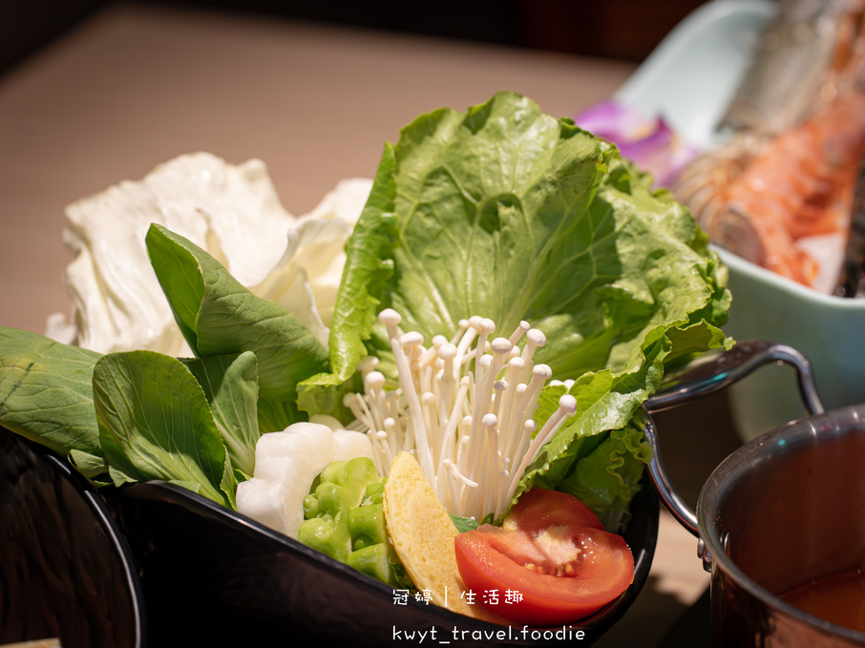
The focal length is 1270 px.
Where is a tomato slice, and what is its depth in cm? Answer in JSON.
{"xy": [544, 562], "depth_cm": 38.6}
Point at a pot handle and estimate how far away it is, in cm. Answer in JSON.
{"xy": [709, 383], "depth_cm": 43.4}
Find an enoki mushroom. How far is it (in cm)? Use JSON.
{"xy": [459, 410], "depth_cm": 42.0}
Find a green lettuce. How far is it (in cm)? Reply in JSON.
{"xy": [533, 266], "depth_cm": 44.6}
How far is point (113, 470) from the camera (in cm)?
37.4
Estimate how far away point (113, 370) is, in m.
0.371
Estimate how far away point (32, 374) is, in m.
0.391
